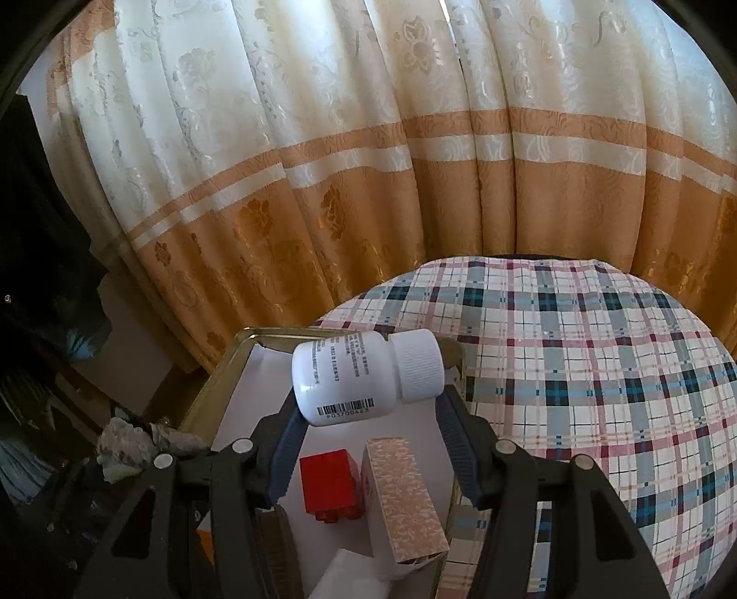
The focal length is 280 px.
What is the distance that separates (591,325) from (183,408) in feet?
4.593

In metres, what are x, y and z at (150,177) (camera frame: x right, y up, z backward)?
(-0.561, 0.356, -0.487)

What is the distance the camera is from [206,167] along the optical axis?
0.391m

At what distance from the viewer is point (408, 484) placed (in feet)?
0.406

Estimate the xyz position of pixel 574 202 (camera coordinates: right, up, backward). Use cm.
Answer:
(25.9, 14.7, -27.2)

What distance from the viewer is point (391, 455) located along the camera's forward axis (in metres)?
0.142

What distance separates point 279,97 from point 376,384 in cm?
38.4

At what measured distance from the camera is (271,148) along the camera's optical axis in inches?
17.09

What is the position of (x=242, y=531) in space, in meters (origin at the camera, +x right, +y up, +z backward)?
(-0.029, -0.047, -0.045)

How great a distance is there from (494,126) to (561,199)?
124 millimetres

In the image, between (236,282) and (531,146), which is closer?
(531,146)

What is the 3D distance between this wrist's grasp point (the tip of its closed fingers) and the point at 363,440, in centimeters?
8.7

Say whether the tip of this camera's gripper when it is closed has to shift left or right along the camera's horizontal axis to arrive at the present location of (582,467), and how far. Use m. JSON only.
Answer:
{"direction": "right", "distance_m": 0.061}

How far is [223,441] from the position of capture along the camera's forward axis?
0.202 metres

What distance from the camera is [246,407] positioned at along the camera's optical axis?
0.736 feet

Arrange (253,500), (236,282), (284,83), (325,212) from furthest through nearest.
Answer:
(236,282) → (325,212) → (284,83) → (253,500)

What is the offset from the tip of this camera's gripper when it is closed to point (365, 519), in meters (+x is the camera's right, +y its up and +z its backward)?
(-0.005, -0.094, -0.021)

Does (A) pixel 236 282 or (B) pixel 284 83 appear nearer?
(B) pixel 284 83

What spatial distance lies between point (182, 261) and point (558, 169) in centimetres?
84.9

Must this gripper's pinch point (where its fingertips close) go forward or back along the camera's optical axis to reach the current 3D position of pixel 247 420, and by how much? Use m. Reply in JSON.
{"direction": "forward", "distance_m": 0.087}

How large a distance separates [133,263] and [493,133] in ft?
3.306

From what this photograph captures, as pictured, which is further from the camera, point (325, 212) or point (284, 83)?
point (325, 212)

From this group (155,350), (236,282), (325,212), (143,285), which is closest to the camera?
(325,212)

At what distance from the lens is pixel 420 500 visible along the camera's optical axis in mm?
115

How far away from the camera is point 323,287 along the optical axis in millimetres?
654

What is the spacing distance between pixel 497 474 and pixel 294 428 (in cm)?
6.9

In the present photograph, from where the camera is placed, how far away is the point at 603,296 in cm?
23.1
